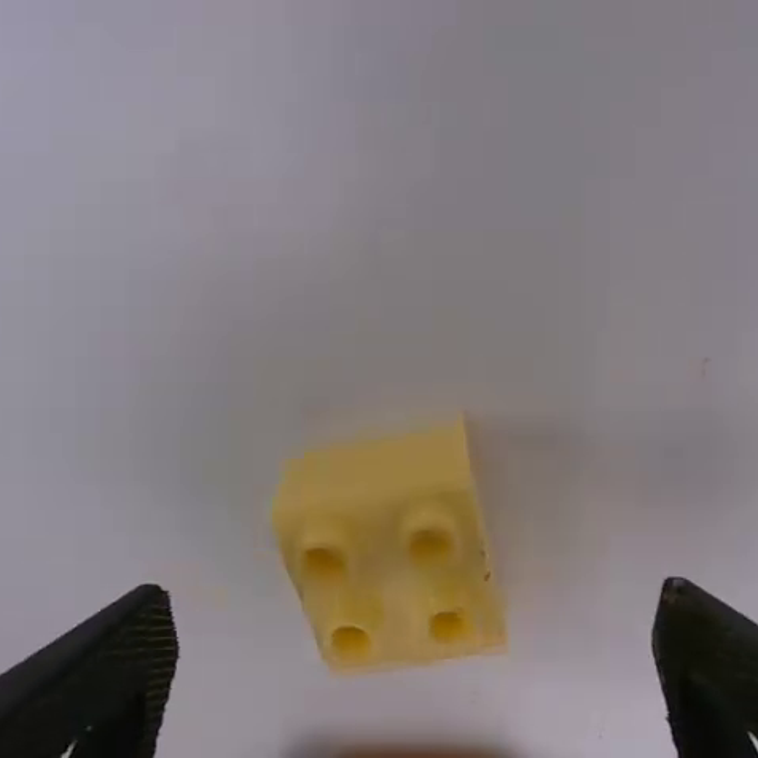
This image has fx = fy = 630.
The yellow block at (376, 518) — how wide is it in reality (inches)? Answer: Approximately 1.2 inches
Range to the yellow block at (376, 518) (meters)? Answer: Approximately 0.090 meters
